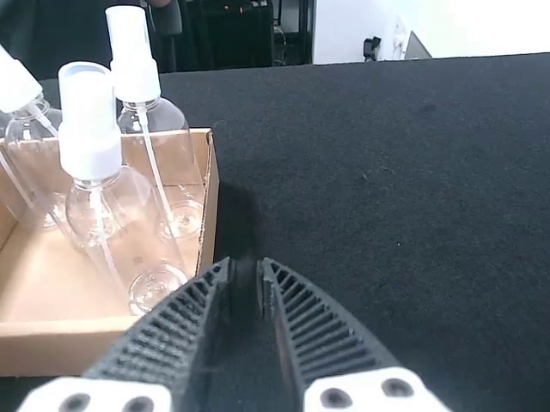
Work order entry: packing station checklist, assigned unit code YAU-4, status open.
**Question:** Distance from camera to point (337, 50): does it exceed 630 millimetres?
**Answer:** Yes.

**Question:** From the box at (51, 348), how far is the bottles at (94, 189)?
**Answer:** roughly 85 millimetres

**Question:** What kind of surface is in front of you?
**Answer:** It is a flat, black surface that looks like a cloth-covered table.

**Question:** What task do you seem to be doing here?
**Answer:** Packing or unpacking spray bottles

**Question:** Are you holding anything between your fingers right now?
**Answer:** No, nothing is gripped.

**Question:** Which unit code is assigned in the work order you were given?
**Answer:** The assigned unit code is YAU-4.

